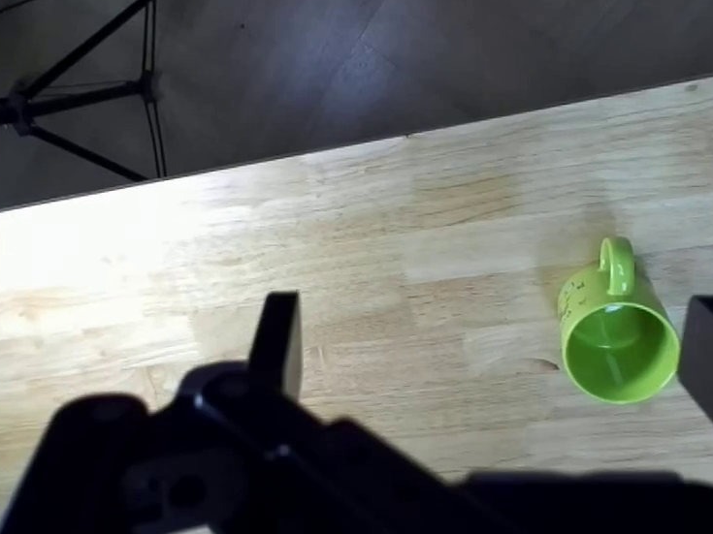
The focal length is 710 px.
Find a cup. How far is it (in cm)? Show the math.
Location: (615, 352)
Edge pixels: (578, 270), (645, 399)
Size in pixels = √((645 − 578)² + (399 − 270)²) = 145 px
True size ≈ 11.8 cm
Distance from the camera = focal length × true size / size in pixels = 710 × 11.8 / 145 = 57.8 cm
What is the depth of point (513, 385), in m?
0.67
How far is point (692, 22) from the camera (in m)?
1.22
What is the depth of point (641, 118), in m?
0.58
